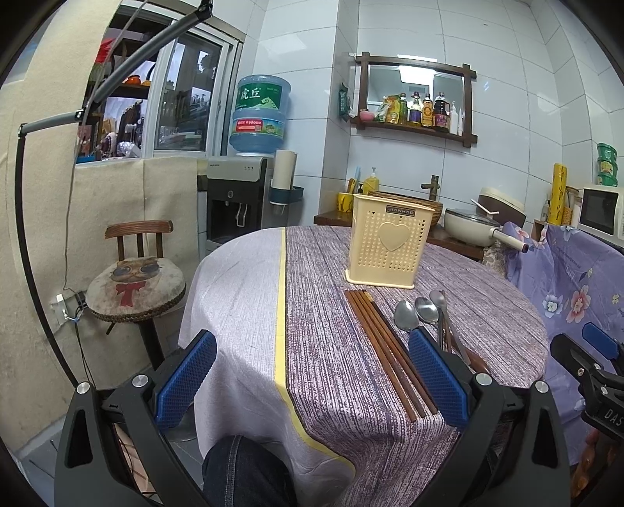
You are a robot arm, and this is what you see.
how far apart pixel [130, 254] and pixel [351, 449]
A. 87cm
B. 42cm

A. 87cm

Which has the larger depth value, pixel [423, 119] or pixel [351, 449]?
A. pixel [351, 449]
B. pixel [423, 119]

B. pixel [423, 119]

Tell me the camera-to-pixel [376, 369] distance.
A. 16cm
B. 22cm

B. 22cm

